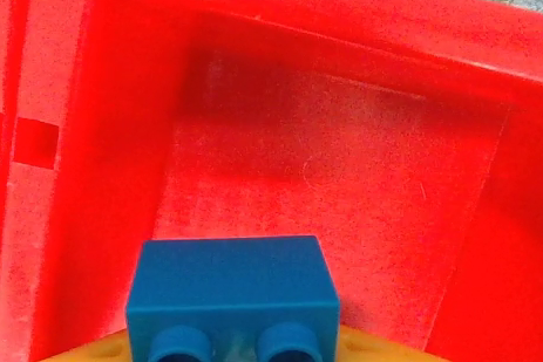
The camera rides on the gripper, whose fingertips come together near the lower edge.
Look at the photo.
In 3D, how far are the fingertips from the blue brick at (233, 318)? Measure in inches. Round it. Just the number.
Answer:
1
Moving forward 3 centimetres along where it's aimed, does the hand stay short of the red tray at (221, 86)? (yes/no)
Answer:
yes
